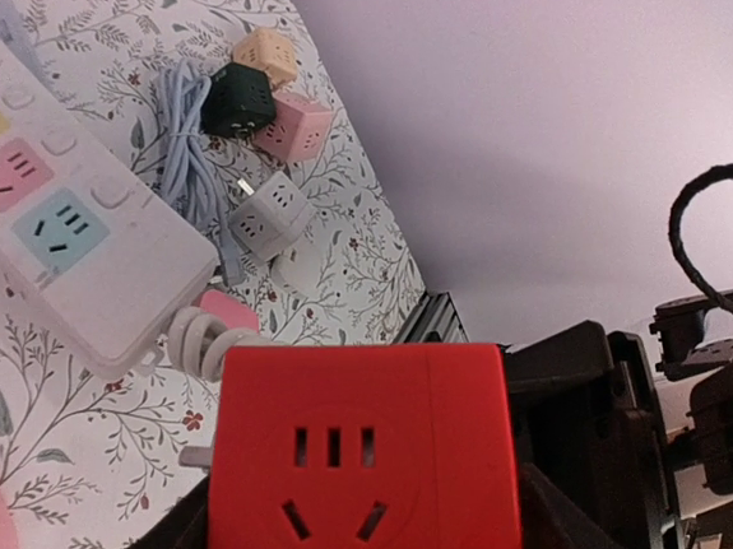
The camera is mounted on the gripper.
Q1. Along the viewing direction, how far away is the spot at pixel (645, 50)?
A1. 484 mm

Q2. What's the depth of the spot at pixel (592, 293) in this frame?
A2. 681 mm

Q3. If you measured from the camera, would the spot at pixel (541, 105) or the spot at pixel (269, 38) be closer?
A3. The spot at pixel (269, 38)

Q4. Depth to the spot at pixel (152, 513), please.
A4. 258 mm

